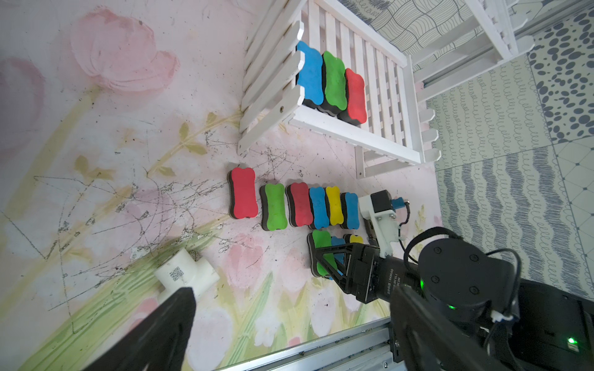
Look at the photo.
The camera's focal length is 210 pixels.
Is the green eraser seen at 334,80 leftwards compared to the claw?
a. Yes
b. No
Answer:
b
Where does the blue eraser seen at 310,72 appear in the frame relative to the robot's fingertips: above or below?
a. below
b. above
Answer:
b
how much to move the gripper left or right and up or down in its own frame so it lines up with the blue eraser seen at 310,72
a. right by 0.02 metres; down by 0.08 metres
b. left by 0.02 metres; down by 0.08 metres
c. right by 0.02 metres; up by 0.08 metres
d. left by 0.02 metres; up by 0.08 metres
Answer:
c
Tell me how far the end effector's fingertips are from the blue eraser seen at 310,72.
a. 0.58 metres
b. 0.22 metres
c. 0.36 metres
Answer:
b
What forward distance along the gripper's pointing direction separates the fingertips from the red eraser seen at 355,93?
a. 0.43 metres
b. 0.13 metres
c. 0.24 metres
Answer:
c
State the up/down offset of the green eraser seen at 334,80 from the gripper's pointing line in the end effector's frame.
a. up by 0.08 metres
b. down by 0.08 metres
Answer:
a
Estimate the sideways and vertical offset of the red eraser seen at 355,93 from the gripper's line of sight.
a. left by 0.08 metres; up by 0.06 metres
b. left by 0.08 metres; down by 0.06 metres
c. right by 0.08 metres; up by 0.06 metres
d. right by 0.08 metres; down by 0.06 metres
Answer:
c
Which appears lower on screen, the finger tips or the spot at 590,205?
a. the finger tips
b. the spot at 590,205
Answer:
a
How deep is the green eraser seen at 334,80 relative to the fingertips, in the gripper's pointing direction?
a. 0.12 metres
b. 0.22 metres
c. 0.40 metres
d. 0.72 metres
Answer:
b
